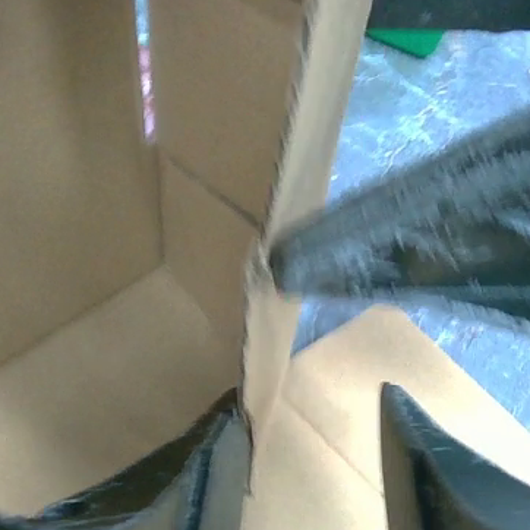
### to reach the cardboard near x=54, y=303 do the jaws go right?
no

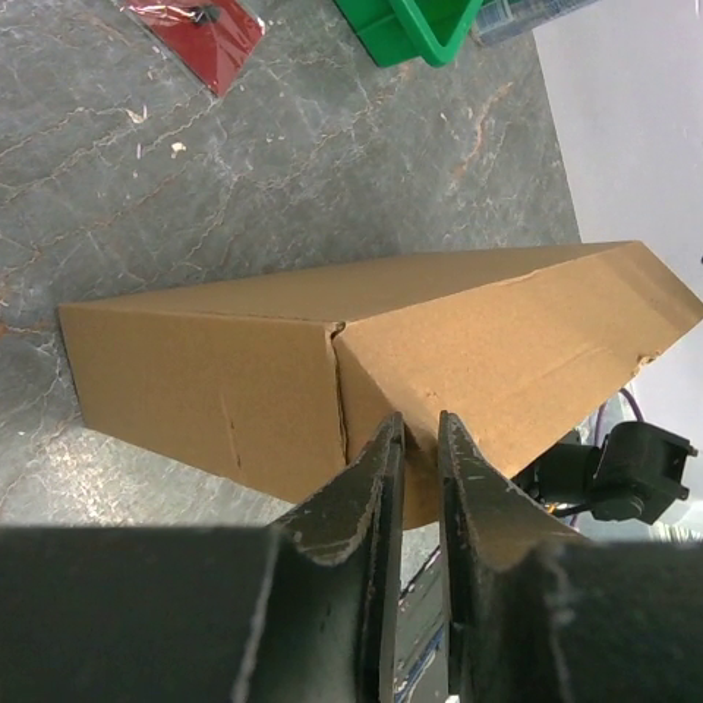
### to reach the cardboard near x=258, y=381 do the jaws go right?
no

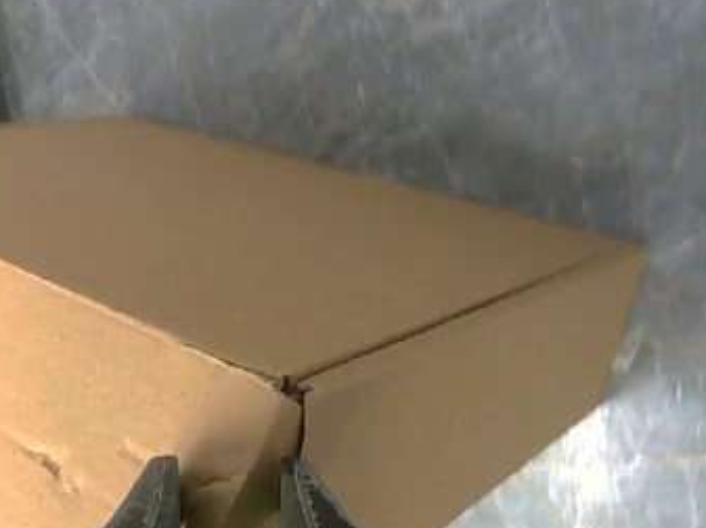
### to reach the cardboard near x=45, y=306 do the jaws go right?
no

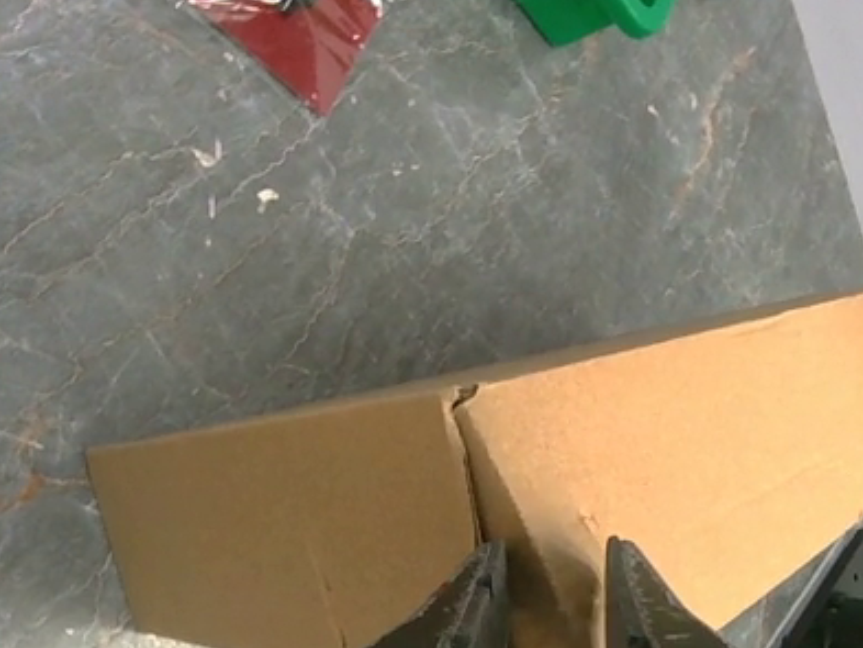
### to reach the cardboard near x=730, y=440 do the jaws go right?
yes

